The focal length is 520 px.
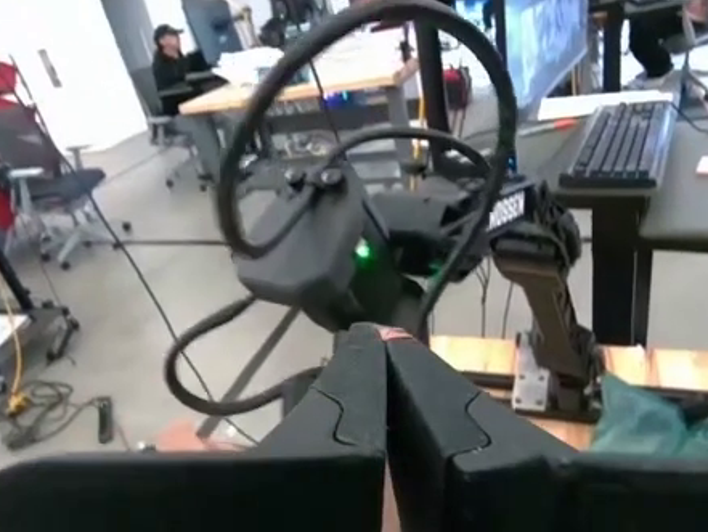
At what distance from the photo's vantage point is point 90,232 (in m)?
3.88

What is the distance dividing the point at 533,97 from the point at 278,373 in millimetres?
1621

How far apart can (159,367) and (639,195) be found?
2.19m

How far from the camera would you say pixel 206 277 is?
314.4 cm

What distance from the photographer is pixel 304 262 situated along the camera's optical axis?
24.1 cm

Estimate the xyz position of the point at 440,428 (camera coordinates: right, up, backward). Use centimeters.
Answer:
(1.1, -2.1, -6.7)

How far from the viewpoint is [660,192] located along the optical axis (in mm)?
1024

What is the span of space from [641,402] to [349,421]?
75.1 cm

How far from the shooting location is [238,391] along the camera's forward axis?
219.2cm

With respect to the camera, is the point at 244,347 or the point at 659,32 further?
the point at 659,32

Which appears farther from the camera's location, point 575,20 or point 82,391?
point 82,391

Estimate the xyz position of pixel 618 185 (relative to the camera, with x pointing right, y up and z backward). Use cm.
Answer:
(45.6, 13.8, -90.3)

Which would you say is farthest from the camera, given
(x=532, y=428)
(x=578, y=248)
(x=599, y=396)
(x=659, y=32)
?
(x=659, y=32)

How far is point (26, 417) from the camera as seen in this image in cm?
232.7

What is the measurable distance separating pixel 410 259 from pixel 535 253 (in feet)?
0.81

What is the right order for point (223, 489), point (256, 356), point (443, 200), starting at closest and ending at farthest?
1. point (223, 489)
2. point (443, 200)
3. point (256, 356)

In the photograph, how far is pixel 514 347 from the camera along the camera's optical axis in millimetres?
954

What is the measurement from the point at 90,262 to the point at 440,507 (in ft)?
13.41

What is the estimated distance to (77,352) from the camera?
270.7 centimetres

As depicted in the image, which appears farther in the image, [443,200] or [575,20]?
[575,20]

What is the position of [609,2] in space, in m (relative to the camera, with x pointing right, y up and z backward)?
(1.504, 1.554, -3.072)

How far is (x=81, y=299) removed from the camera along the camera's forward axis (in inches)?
126.46

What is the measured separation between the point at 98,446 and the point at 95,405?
0.917 ft
